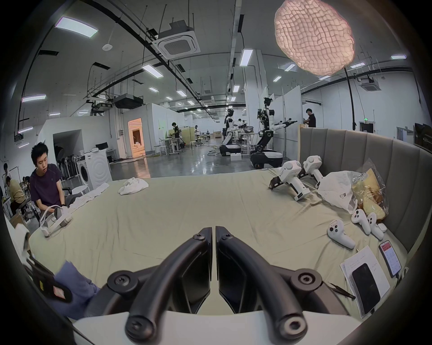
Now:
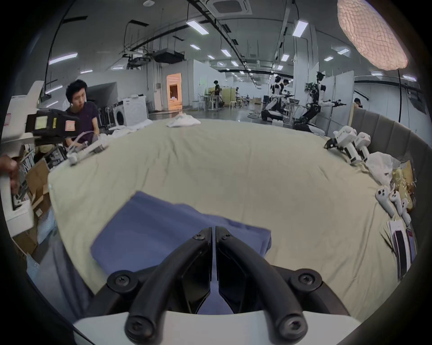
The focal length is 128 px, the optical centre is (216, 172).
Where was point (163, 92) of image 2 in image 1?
[126, 139]
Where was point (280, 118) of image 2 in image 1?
[238, 151]
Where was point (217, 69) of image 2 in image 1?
[175, 110]
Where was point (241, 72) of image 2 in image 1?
[198, 109]
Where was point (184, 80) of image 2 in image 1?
[144, 125]
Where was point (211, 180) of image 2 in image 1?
[140, 266]
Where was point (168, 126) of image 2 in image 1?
[119, 194]
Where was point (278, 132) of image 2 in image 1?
[220, 183]
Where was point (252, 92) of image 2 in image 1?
[212, 126]
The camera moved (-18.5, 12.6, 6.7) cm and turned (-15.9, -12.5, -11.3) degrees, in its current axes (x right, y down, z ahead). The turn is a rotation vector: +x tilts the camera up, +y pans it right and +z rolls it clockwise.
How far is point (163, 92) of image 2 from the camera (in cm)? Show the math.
Same point in image 1: (126, 139)
Lens distortion: too large to triangulate
Depth: about 612.9 cm
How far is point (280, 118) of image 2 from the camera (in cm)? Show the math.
Same point in image 1: (238, 151)
Lens distortion: too large to triangulate
Depth: about 330.1 cm
